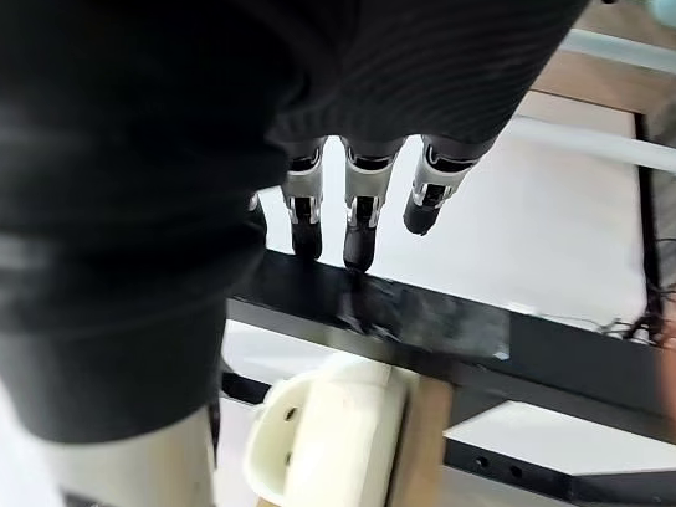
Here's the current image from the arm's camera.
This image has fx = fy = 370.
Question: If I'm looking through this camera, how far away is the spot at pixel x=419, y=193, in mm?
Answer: About 153 mm.

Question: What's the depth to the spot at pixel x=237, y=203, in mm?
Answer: Close to 57 mm.

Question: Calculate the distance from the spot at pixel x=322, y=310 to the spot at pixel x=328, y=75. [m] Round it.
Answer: It's about 0.12 m.

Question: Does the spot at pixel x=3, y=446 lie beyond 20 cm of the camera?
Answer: no

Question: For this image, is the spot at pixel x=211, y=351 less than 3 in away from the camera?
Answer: yes

